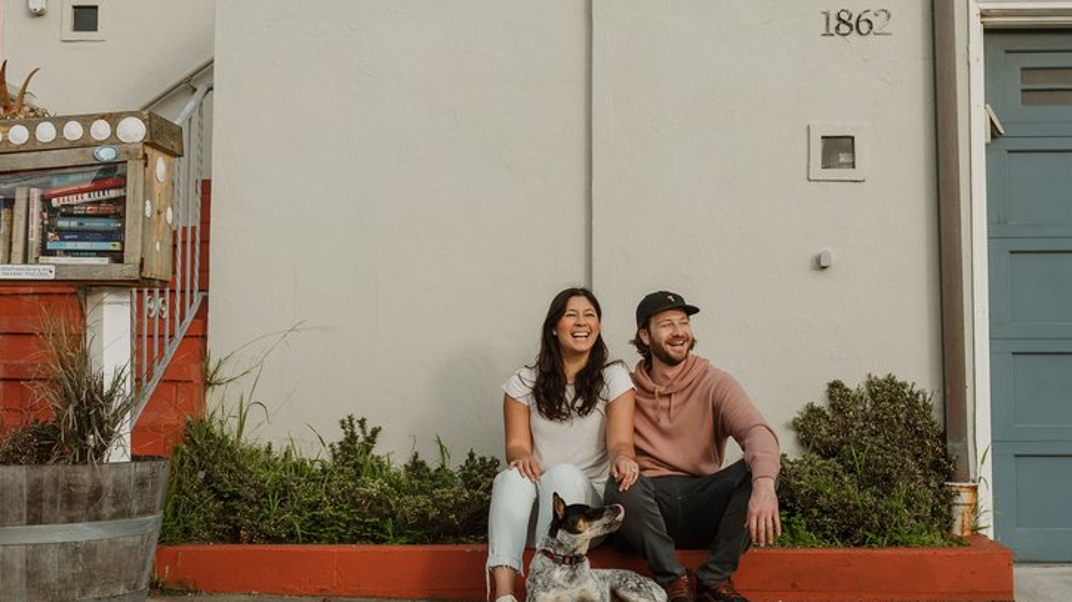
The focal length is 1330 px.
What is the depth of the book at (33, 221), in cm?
468.0
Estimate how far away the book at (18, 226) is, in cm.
467.6
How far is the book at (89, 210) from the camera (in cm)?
467.6
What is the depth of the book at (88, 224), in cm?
468.4
